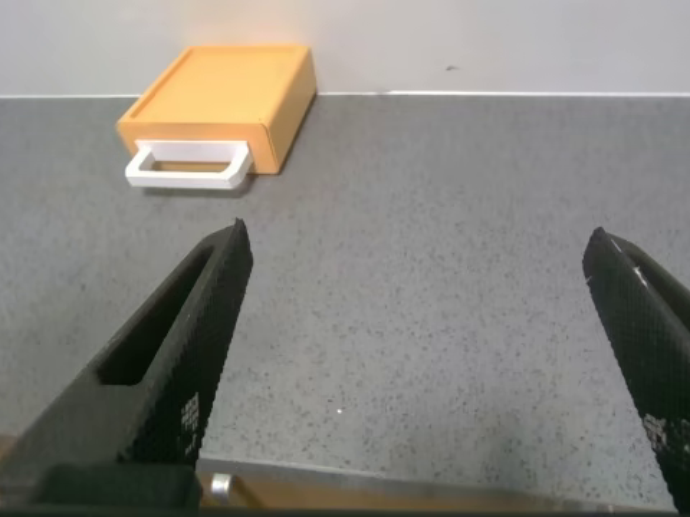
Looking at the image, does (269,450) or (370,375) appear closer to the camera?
(269,450)

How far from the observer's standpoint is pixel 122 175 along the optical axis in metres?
0.656

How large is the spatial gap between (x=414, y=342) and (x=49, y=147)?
2.109 feet

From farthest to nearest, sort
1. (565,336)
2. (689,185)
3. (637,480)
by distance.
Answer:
(689,185), (565,336), (637,480)

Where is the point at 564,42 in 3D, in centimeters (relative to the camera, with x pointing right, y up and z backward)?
(29.8, 29.3, -61.0)

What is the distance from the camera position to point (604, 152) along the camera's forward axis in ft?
1.809

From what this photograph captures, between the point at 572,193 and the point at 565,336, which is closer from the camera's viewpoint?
the point at 565,336

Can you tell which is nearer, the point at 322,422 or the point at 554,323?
the point at 322,422

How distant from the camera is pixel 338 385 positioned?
39.5cm

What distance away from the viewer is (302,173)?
606 mm

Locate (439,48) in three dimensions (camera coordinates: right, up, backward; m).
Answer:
(0.135, 0.298, -0.653)

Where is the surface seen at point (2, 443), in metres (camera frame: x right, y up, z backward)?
(-0.289, -0.157, -0.414)

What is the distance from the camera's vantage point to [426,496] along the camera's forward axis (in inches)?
13.04

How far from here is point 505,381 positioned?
37.2 centimetres

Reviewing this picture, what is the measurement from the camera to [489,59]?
0.647m

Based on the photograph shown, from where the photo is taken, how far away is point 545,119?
616 millimetres

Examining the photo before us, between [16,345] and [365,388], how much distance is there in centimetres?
35.1

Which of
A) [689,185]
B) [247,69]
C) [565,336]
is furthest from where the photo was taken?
[247,69]

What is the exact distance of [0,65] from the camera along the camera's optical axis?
2.704 ft

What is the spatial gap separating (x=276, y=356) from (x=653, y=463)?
12.11 inches

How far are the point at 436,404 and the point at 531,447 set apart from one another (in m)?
0.077

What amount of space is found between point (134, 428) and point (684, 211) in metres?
0.566

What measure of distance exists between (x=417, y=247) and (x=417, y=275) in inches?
1.48
